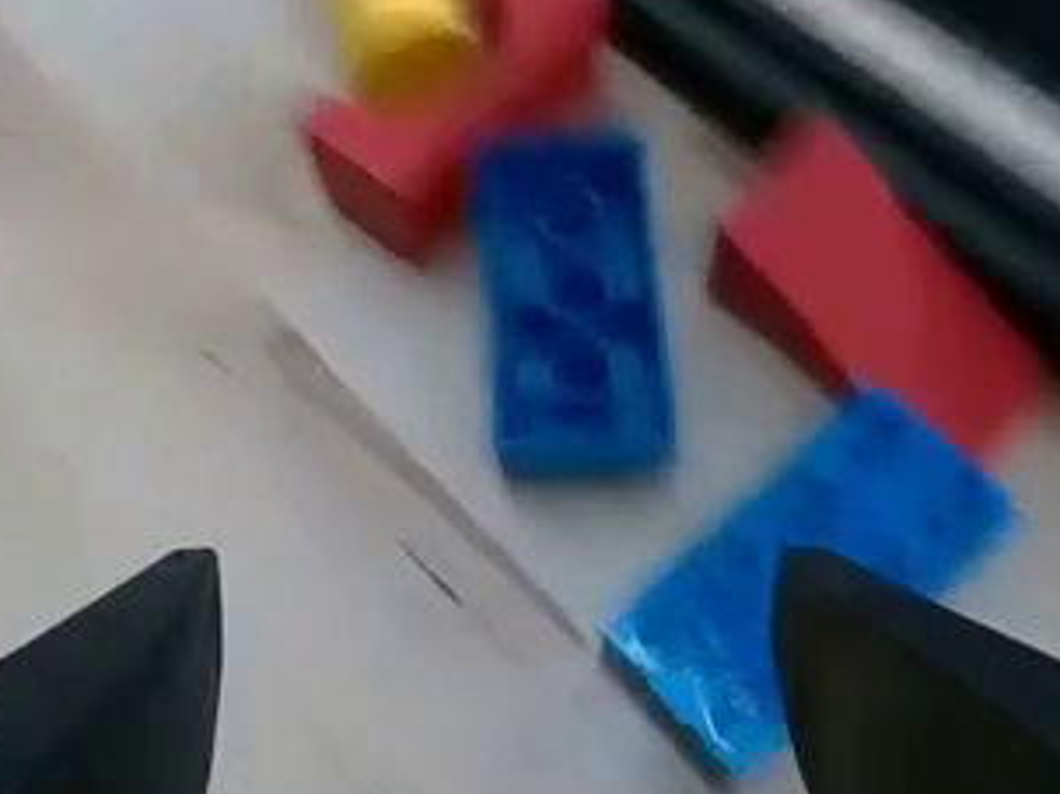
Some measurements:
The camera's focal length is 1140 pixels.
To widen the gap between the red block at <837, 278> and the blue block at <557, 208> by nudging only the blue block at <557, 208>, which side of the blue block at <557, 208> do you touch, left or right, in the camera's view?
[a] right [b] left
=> [a]
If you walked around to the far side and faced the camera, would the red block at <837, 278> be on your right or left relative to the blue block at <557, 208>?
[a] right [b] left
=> [b]
